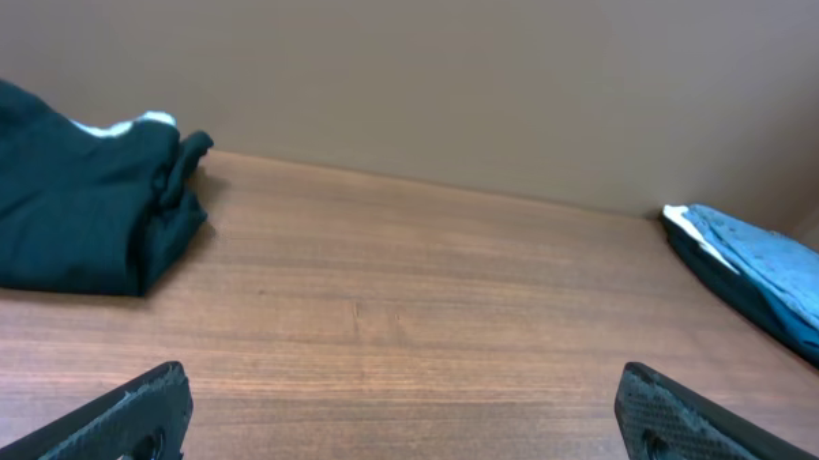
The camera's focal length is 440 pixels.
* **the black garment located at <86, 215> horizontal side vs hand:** Left
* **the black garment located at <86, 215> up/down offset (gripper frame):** Down: 64 millimeters
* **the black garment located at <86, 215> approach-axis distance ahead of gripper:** 228 millimeters
